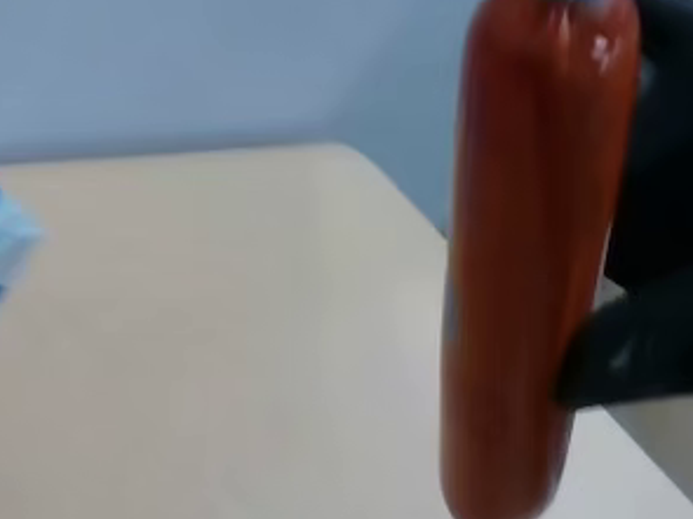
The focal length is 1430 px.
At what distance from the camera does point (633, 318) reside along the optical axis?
0.23 metres

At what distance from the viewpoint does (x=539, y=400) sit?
226 millimetres

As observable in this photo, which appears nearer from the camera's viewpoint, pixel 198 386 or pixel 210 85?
pixel 198 386

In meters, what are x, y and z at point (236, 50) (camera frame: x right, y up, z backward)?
(-0.062, 0.118, -0.809)

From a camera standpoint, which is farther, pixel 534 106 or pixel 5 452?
pixel 5 452

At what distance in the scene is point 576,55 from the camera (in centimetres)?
18.4

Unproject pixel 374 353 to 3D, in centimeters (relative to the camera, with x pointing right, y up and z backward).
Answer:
(1.6, -5.2, -79.9)

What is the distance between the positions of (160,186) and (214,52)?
8.0cm

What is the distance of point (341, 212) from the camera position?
35.34 inches

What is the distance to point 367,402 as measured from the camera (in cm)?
75.7

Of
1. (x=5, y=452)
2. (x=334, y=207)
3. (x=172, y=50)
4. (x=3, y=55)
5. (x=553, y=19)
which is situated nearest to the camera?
(x=553, y=19)

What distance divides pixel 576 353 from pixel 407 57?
2.498 feet

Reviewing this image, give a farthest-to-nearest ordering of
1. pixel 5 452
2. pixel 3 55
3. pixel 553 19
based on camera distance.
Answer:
1. pixel 3 55
2. pixel 5 452
3. pixel 553 19

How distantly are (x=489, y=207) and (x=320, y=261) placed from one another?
0.64 m

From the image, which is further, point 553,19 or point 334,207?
point 334,207

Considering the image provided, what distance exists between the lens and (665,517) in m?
0.85

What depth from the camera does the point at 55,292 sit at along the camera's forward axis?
0.68m

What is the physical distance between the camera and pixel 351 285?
0.84 metres

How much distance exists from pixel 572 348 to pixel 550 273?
0.065 feet

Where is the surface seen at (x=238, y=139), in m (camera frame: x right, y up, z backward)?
(-0.068, 0.075, -0.896)

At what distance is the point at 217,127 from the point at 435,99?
242mm

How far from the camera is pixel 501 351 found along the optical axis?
0.717 feet

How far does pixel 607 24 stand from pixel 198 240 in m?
0.61
